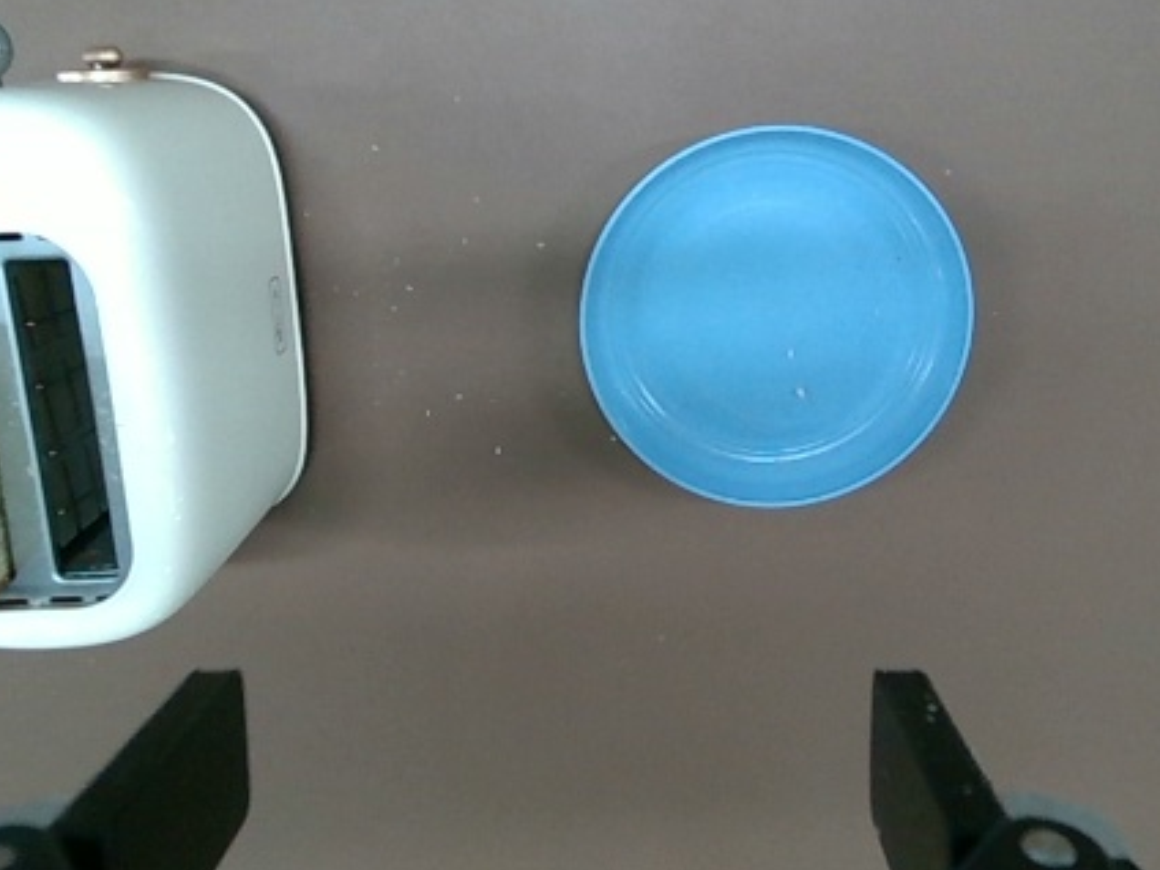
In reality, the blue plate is 0.198 meters wide.
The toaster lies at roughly 0.387 meters from the camera.
